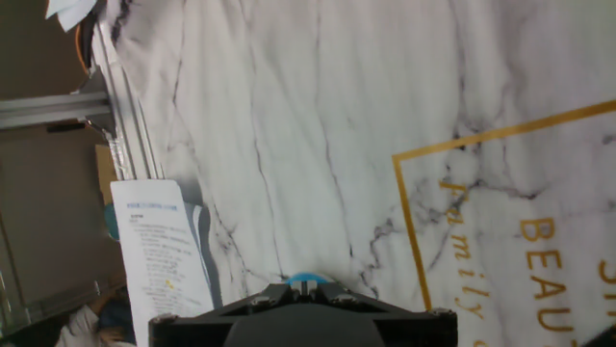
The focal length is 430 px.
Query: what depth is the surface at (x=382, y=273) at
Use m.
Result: 0.334
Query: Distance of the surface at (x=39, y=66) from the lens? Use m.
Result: 1.518
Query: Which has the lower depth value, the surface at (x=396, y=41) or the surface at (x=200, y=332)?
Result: surface at (x=200, y=332)
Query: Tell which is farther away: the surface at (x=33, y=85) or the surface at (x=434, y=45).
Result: surface at (x=33, y=85)
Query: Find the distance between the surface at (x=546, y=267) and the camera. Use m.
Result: 0.251
